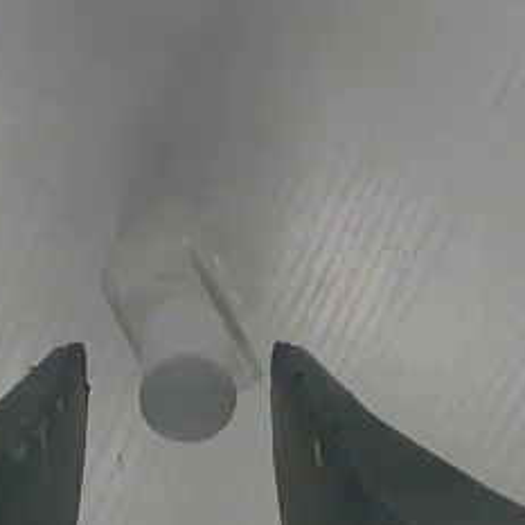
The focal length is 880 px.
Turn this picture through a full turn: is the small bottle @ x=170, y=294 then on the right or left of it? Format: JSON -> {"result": "left"}
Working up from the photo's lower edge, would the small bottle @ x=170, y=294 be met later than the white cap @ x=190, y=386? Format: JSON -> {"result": "yes"}
